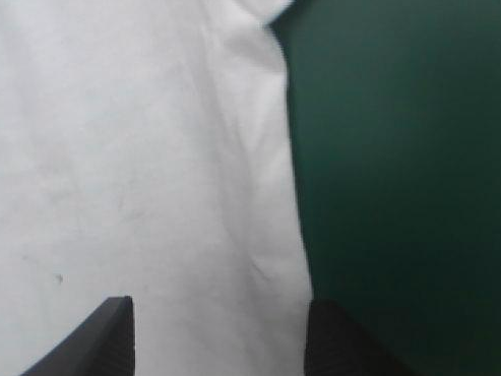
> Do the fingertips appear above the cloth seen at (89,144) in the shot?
no
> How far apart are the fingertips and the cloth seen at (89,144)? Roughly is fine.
approx 7 cm
